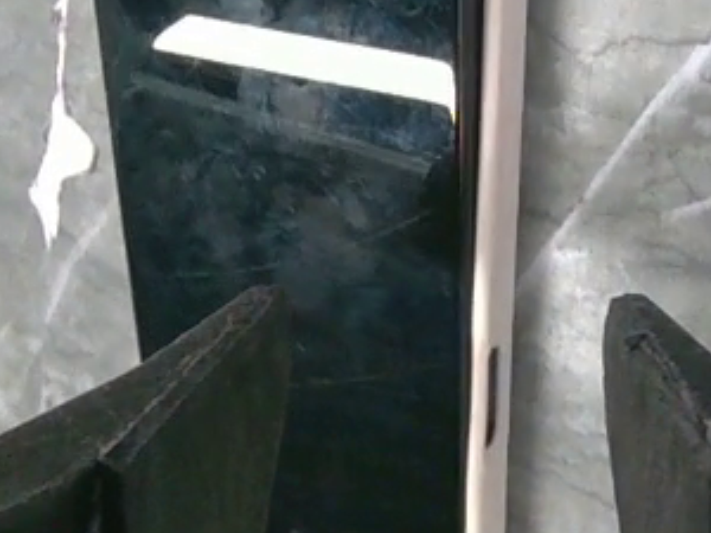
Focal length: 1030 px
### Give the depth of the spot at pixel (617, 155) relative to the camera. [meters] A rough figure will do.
Roughly 0.16 m.

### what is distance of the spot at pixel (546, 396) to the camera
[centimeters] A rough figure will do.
Depth: 18 cm.

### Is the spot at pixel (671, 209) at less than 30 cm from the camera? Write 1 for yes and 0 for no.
1

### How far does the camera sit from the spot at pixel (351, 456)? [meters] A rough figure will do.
Roughly 0.19 m.

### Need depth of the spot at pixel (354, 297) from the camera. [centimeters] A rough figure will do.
The camera is 18 cm from the spot at pixel (354, 297).

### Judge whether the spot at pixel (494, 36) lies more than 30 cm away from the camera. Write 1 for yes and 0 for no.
0

